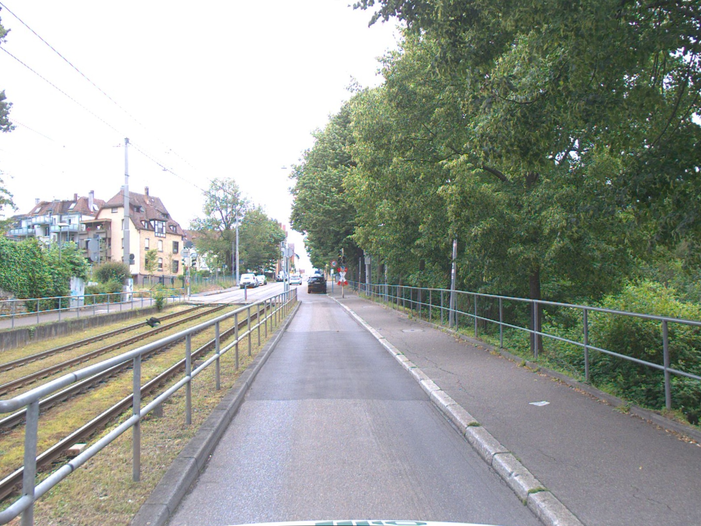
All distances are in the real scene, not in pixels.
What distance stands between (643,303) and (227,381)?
10.0 meters

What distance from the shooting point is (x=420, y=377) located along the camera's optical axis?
33.3 feet

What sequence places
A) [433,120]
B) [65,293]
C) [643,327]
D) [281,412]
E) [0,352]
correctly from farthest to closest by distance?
[65,293] > [0,352] > [643,327] > [433,120] > [281,412]

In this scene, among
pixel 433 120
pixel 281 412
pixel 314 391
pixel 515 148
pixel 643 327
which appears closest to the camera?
pixel 515 148

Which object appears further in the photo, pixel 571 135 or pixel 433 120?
pixel 433 120

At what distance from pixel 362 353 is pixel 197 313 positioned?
2876cm

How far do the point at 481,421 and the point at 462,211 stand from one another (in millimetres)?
5598

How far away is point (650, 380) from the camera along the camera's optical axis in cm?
1497

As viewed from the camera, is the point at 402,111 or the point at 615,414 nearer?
the point at 615,414

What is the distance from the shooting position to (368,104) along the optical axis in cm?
1455

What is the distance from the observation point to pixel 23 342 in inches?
884

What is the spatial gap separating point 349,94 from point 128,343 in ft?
44.4

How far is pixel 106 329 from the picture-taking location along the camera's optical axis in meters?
29.8

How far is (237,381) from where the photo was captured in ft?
31.5

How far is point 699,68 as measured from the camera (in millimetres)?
7155

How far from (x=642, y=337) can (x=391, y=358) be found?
622 cm

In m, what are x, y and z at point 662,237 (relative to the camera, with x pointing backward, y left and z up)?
(-7.76, -3.39, 0.26)

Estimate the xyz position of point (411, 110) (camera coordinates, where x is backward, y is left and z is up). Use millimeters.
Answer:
(-14705, -1264, 3025)

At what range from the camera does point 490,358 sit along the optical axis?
11851 mm

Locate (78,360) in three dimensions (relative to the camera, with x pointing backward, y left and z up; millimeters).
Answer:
(-19257, 7468, -2538)

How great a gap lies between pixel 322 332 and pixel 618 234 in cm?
979

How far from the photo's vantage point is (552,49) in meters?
5.29

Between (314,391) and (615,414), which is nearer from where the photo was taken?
(615,414)
